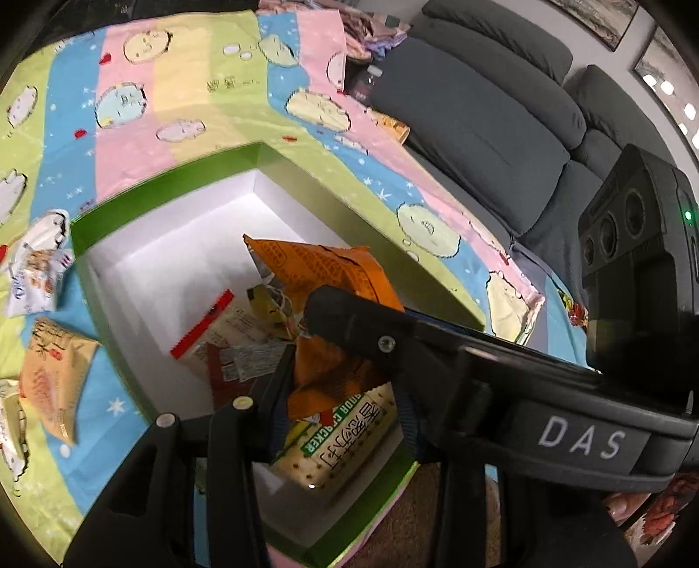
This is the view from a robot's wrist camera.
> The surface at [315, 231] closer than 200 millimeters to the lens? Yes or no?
No.
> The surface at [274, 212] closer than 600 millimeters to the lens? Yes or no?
Yes.
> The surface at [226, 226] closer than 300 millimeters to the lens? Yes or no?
Yes.
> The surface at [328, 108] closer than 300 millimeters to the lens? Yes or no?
No.
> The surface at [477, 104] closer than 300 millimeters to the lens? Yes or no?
No.
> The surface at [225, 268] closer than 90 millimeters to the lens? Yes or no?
No.
